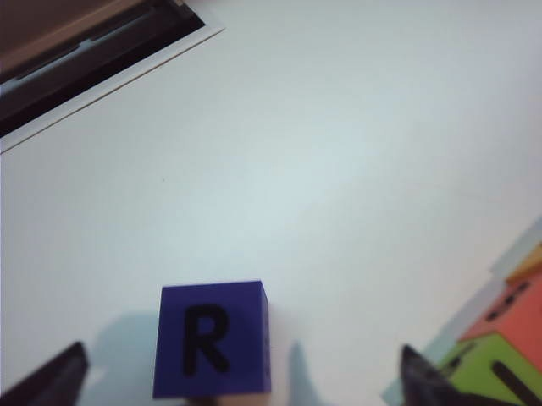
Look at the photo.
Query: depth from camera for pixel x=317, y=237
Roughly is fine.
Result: Roughly 25 cm from the viewpoint.
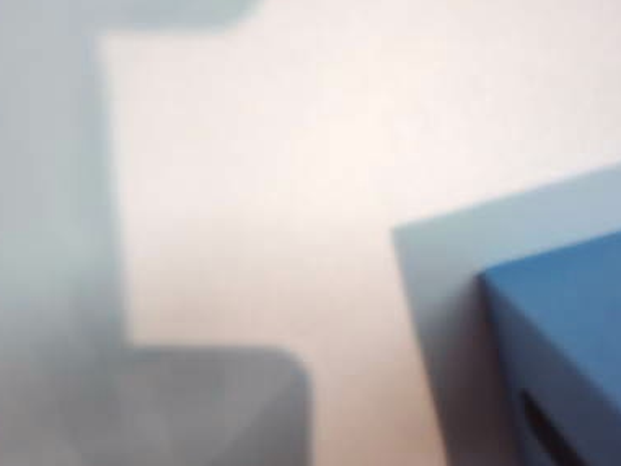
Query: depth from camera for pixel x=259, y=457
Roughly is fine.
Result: Roughly 11 cm from the viewpoint.
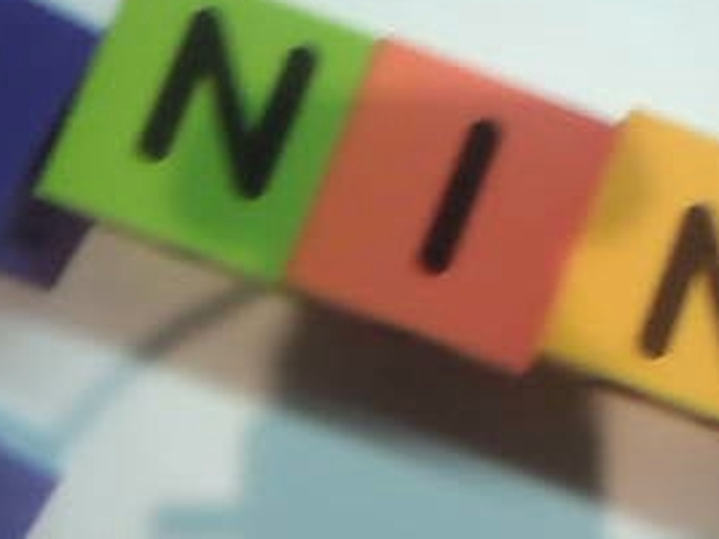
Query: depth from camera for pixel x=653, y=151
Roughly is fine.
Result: Roughly 24 cm from the viewpoint.
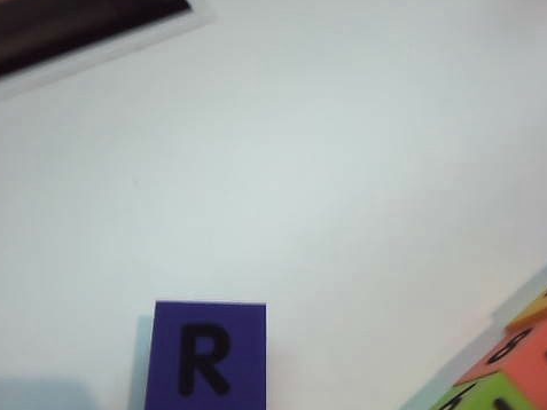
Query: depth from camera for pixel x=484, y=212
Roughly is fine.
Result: Roughly 34 cm from the viewpoint.
